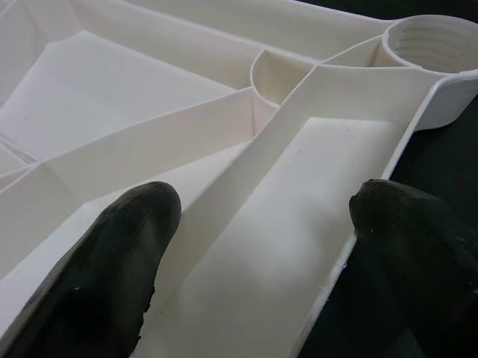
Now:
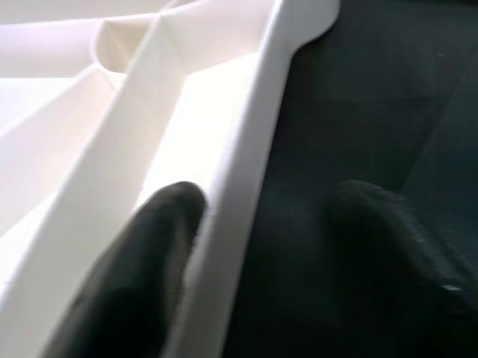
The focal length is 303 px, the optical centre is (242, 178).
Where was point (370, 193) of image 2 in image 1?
on the gripper
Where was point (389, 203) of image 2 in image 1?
on the gripper
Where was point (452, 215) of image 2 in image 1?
out of view
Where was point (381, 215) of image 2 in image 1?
on the gripper
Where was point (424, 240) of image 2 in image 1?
on the gripper
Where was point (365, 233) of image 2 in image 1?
on the gripper
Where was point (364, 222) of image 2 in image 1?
on the gripper
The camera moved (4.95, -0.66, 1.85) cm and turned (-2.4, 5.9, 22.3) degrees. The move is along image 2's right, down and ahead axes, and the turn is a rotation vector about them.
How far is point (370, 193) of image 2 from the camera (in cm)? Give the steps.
Same point in image 1: it moves with the camera, so can't triangulate
Estimated depth ≈ 8.7 cm
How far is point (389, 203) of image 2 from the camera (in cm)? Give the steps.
Same point in image 1: it moves with the camera, so can't triangulate
Estimated depth ≈ 7.7 cm
